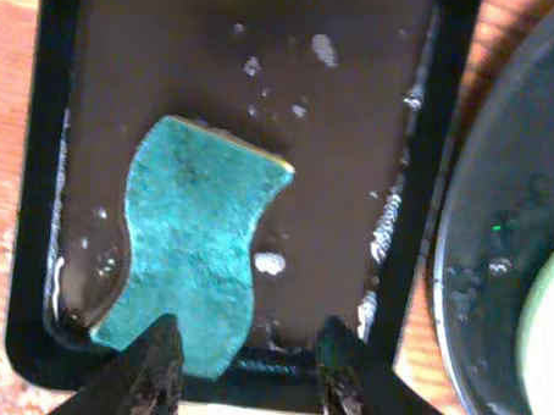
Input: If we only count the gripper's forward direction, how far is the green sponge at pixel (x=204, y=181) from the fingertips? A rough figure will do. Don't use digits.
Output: Four inches
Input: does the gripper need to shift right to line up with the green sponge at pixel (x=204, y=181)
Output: No
